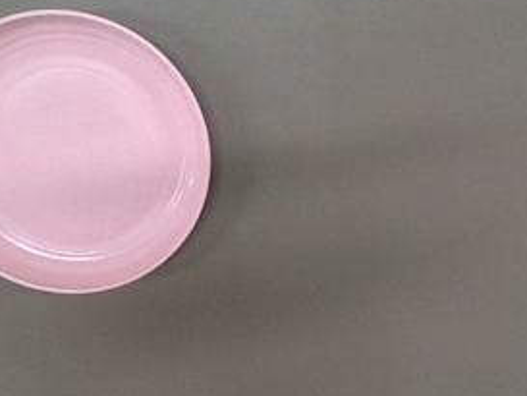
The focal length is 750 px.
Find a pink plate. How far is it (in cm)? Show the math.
Location: (64, 155)
Edge pixels: (62, 10), (62, 292)
Size in pixels = 292 - 10 = 282 px
True size ~ 19.9 cm
Depth = focal length * true size / size in pixels = 750 * 19.9 / 282 = 52.9 cm
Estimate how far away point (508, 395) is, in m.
0.628
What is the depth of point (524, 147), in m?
0.561
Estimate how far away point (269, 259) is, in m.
0.573
